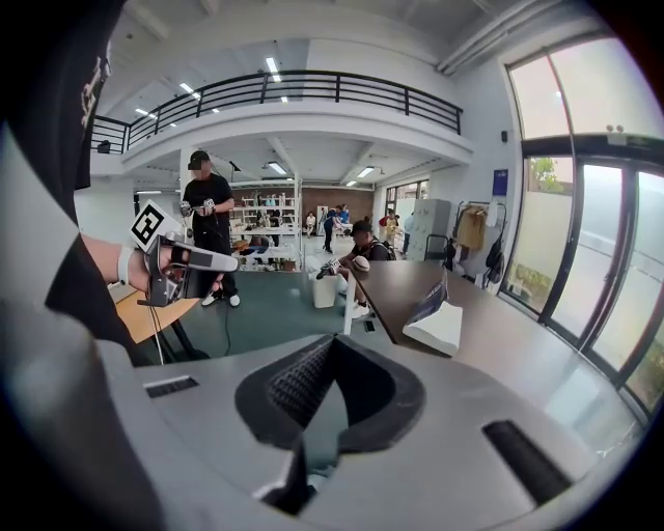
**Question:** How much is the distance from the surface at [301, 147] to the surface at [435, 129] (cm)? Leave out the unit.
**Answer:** 299

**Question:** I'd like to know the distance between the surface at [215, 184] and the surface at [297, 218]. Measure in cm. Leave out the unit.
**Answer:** 141

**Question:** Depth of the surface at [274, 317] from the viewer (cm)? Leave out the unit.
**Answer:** 167

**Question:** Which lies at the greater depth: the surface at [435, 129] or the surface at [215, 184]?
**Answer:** surface at [435, 129]

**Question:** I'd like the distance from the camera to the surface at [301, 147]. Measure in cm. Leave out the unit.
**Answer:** 337

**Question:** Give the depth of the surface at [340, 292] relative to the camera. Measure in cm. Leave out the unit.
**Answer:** 220

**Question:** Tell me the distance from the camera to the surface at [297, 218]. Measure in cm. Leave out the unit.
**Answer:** 255

